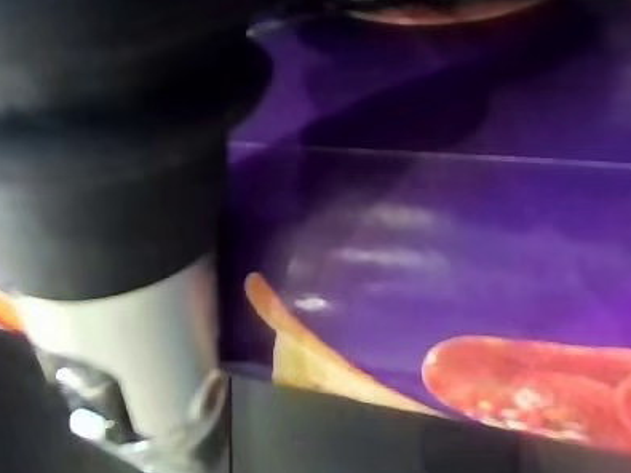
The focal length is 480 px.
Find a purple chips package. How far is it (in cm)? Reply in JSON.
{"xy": [563, 218], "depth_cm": 6.7}
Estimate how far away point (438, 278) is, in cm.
7.2
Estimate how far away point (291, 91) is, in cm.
8.0
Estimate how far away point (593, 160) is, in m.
0.067
